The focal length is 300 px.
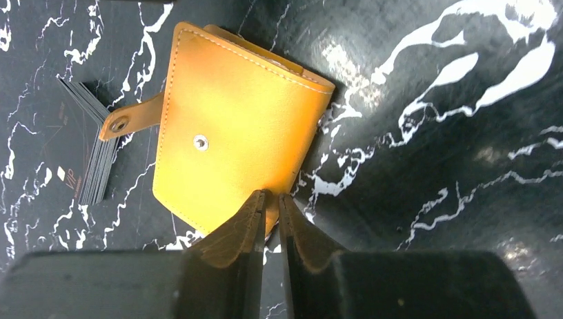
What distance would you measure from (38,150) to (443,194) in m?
0.344

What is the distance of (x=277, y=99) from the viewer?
127mm

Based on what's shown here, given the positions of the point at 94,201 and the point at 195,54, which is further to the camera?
the point at 94,201

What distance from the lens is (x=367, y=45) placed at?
0.122 meters

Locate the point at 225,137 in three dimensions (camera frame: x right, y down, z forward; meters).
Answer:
(-0.027, -0.011, 0.143)

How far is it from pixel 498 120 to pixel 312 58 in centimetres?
7.6

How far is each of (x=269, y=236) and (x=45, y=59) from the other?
232mm

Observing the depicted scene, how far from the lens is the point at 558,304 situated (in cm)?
11.3

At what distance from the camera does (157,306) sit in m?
0.030

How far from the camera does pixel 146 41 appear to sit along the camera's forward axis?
7.04 inches

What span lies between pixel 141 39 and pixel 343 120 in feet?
0.443

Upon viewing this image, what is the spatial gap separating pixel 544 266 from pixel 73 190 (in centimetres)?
29.3

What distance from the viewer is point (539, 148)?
0.342 feet

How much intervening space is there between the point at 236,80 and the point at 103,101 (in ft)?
0.454

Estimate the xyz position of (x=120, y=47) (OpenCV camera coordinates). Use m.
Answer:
(-0.104, -0.073, 0.191)

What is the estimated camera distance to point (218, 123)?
0.466 ft

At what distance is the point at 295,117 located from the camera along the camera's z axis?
127 millimetres

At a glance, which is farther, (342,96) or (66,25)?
(66,25)

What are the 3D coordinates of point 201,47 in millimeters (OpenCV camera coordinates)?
(-35, -49, 131)

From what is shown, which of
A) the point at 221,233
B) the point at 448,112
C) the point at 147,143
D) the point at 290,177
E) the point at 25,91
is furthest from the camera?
the point at 25,91

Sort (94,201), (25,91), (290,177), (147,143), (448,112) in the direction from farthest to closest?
(25,91) > (94,201) > (147,143) > (290,177) > (448,112)

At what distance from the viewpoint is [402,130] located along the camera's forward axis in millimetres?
124

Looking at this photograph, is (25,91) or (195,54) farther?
(25,91)
